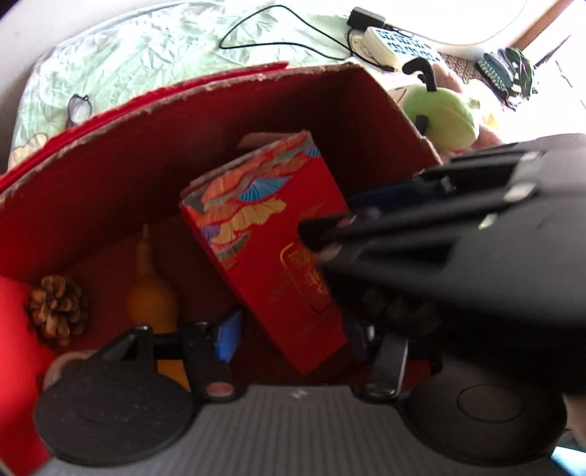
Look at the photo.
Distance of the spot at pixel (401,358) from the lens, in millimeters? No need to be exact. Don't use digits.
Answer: seventy-five millimetres
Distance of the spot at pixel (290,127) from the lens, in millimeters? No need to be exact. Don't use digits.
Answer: one hundred eighty-five millimetres
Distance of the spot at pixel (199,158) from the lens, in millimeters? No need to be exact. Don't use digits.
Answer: one hundred sixty millimetres
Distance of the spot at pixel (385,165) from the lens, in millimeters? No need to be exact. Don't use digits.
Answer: one hundred seventy-five millimetres
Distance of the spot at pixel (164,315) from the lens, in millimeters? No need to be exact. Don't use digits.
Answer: one hundred sixty-two millimetres
